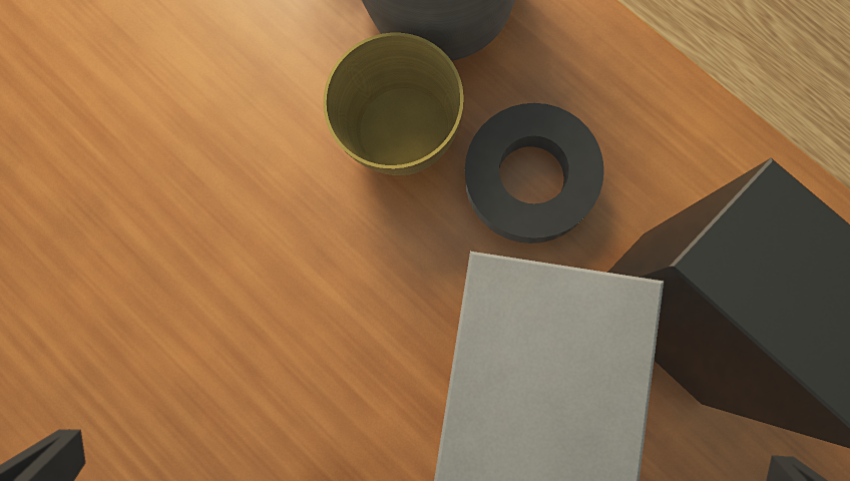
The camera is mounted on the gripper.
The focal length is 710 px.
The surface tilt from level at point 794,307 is 0°.
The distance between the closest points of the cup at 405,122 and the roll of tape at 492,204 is 0.8 centimetres.
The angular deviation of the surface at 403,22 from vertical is 2°.
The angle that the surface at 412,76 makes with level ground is 76°.
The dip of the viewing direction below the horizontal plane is 81°.
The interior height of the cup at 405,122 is 4.4 centimetres.
